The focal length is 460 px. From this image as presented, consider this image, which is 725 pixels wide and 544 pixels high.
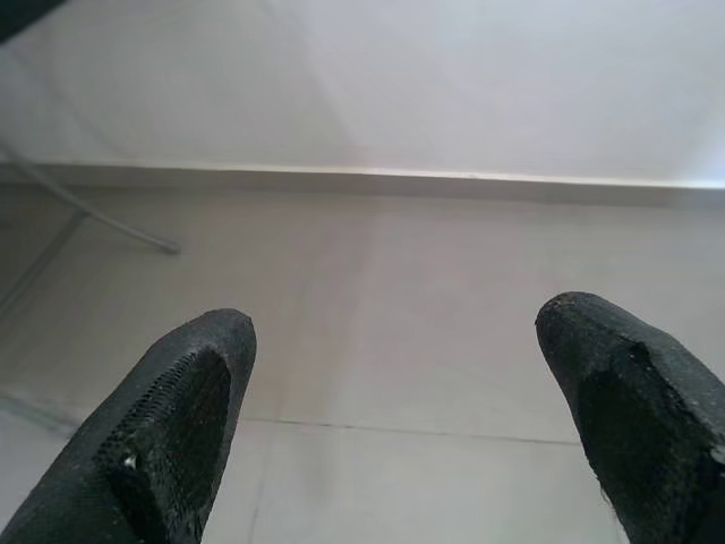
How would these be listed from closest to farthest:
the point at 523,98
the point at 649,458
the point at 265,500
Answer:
the point at 649,458
the point at 265,500
the point at 523,98

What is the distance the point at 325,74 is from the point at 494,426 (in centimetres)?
75.7

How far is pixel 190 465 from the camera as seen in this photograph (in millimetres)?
69

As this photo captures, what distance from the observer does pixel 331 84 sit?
964mm

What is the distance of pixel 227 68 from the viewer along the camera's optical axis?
95.6cm

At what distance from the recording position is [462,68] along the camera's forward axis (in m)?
0.91

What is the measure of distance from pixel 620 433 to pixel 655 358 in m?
0.01

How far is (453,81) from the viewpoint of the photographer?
93.3cm

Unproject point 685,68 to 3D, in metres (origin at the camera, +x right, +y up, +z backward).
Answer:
(0.617, 0.378, -0.875)

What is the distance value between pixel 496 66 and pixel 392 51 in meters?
0.21

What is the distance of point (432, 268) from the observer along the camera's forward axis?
37.79 inches

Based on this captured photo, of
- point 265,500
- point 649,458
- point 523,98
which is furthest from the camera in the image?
point 523,98

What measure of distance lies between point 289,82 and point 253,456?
73.7 cm

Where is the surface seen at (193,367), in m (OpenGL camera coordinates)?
(-0.026, -0.016, -0.071)

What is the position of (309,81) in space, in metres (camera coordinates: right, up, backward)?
(-0.111, 0.389, -0.962)

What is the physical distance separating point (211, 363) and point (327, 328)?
826 mm

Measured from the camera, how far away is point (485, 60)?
2.943 feet

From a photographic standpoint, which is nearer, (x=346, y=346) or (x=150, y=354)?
(x=150, y=354)

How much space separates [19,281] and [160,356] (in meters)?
1.19

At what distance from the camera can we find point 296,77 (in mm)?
960

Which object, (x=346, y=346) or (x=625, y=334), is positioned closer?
(x=625, y=334)

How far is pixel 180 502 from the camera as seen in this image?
67 mm
